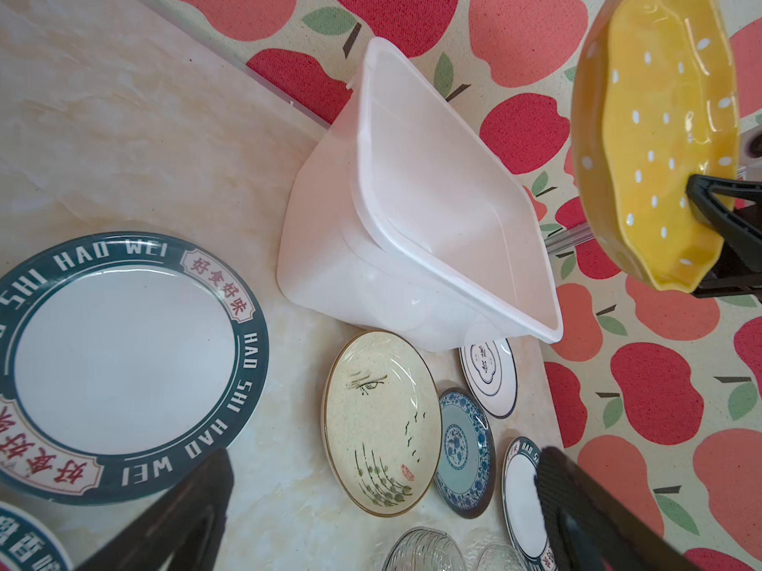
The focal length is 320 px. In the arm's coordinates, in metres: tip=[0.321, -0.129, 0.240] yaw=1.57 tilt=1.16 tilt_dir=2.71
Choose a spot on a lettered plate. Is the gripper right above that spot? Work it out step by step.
Lettered plate: pixel (112, 351)
Going straight down, the gripper lands at: (179, 470)
Error right in the picture ~ -0.064 m
Error up in the picture ~ 0.070 m
Picture right, in the arm's axes = (cos(yaw), sin(yaw)) = (cos(1.57), sin(1.57)) = (0.001, 1.000)
Picture up, in the arm's axes = (-sin(yaw), cos(yaw)) = (-1.000, 0.001)
Move = error right * picture right + error up * picture up = -0.064 * (0.001, 1.000) + 0.070 * (-1.000, 0.001) = (-0.070, -0.064) m
Target = tip + move = (0.321, -0.129) + (-0.070, -0.064) = (0.251, -0.193) m
Distance to move = sqrt((-0.070)**2 + (-0.064)**2) = 0.095 m
Lined up (within 0.02 m)? 0.095 >= 0.02, so no
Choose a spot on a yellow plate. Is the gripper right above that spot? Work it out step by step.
Yellow plate: pixel (655, 112)
Going straight down, the gripper lands at: (179, 470)
Error right in the picture ~ 0.140 m
Error up in the picture ~ 0.184 m
Picture right, in the arm's axes = (cos(yaw), sin(yaw)) = (cos(1.57), sin(1.57)) = (0.001, 1.000)
Picture up, in the arm's axes = (-sin(yaw), cos(yaw)) = (-1.000, 0.001)
Move = error right * picture right + error up * picture up = 0.140 * (0.001, 1.000) + 0.184 * (-1.000, 0.001) = (-0.184, 0.140) m
Target = tip + move = (0.321, -0.129) + (-0.184, 0.140) = (0.137, 0.011) m
Distance to move = sqrt((-0.184)**2 + 0.140**2) = 0.231 m
Lined up (within 0.02 m)? 0.231 >= 0.02, so no
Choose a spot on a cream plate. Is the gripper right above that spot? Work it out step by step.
Cream plate: pixel (381, 411)
Going straight down, the gripper lands at: (179, 470)
Error right in the picture ~ 0.195 m
Error up in the picture ~ 0.057 m
Picture right, in the arm's axes = (cos(yaw), sin(yaw)) = (cos(1.57), sin(1.57)) = (0.001, 1.000)
Picture up, in the arm's axes = (-sin(yaw), cos(yaw)) = (-1.000, 0.001)
Move = error right * picture right + error up * picture up = 0.195 * (0.001, 1.000) + 0.057 * (-1.000, 0.001) = (-0.057, 0.195) m
Target = tip + move = (0.321, -0.129) + (-0.057, 0.195) = (0.264, 0.066) m
Distance to move = sqrt((-0.057)**2 + 0.195**2) = 0.203 m
Lined up (within 0.02 m)? 0.203 >= 0.02, so no
